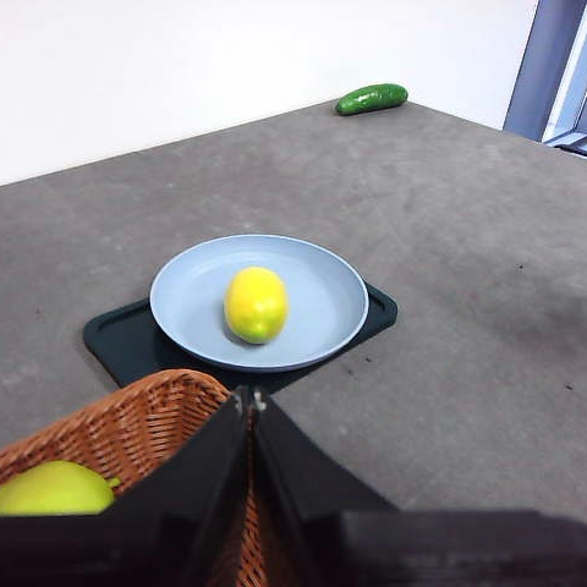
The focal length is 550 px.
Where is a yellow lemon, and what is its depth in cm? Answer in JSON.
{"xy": [256, 305], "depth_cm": 46.3}
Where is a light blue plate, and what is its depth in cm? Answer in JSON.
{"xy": [333, 281], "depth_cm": 56.1}
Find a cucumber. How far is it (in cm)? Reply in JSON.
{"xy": [372, 99], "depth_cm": 103.2}
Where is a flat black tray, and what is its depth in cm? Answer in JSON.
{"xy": [113, 344], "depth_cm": 49.5}
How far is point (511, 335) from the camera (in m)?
0.526
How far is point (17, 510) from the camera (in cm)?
27.4
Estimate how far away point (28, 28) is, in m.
0.680
